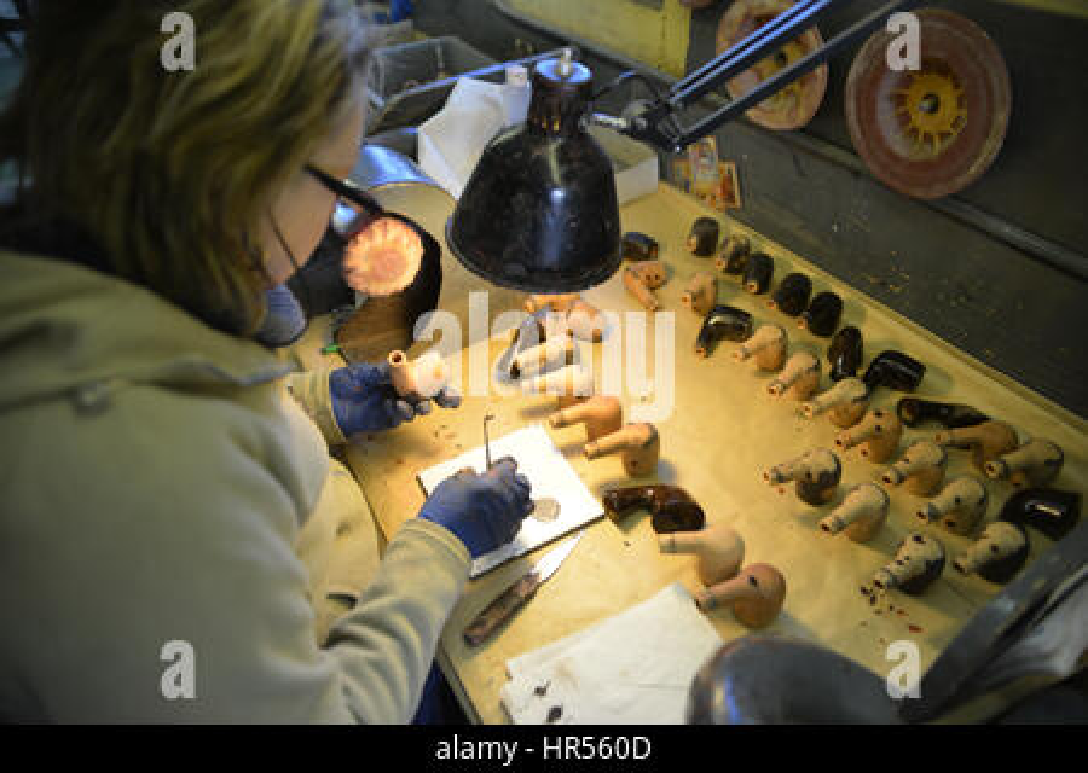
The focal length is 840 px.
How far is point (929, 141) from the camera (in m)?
1.05
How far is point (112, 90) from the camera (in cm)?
56.1
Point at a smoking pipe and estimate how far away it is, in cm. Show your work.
Pixel: (658, 506)
Opposite edges: (605, 498), (704, 515)
Size in pixels = sqrt((704 - 605)^2 + (515 - 498)^2) = 100 px
Actual size: about 11.2 cm
Distance = focal length * actual size / size in pixels = 840 * 11.2 / 100 = 94.1 cm
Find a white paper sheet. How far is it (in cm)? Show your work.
Pixel: (615, 667)
Opposite edges: (504, 706), (716, 631)
Size in pixels = sqrt((716 - 504)^2 + (706 - 631)^2) = 225 px
Actual size: about 22.0 cm
Distance = focal length * actual size / size in pixels = 840 * 22.0 / 225 = 82.1 cm
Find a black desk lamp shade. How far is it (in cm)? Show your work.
Pixel: (542, 196)
Opposite edges: (525, 291), (566, 59)
Size in pixels = sqrt((566 - 525)^2 + (291 - 59)^2) = 236 px
Actual size: about 18.7 cm
Distance = focal length * actual size / size in pixels = 840 * 18.7 / 236 = 66.6 cm
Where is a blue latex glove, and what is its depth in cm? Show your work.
Pixel: (375, 399)
Opposite edges: (330, 394), (455, 407)
Size in pixels = sqrt((455 - 330)^2 + (407 - 394)^2) = 126 px
Actual size: about 15.2 cm
Distance = focal length * actual size / size in pixels = 840 * 15.2 / 126 = 101.3 cm
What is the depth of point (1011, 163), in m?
1.00
